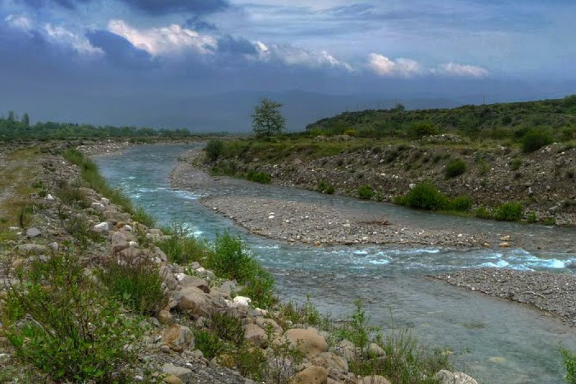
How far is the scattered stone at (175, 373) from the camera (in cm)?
581.2
